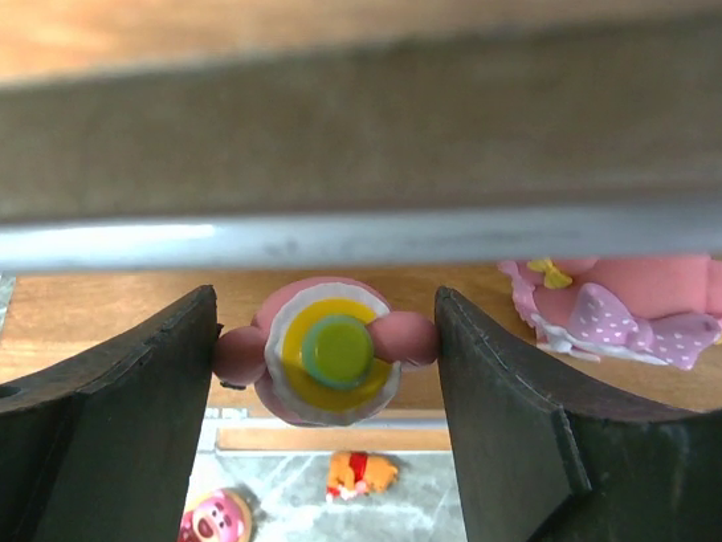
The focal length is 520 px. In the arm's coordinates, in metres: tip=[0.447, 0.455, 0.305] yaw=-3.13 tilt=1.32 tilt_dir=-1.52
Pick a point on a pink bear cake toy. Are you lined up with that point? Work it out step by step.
Pink bear cake toy: at (659, 310)
Where the gripper would land if it went straight down: (325, 300)
Gap right in the image: about 0.080 m
Gap up in the image: about -0.013 m
Image right, in the arm's axes = (cos(yaw), sin(yaw)) = (cos(-3.13), sin(-3.13)) = (-1.000, -0.012)
Image up, in the arm's axes = (-sin(yaw), cos(yaw)) = (0.012, -1.000)
Move = gap right * image right + gap up * image up = 0.080 * (-1.000, -0.012) + (-0.013) * (0.012, -1.000) = (-0.080, 0.012) m
Target = tip + move = (0.447, 0.455) + (-0.080, 0.012) = (0.367, 0.467) m
Length of the move = sqrt((-0.080)^2 + 0.012^2) = 0.081 m
Lined up (within 0.02 m)? 0.081 >= 0.02, so no
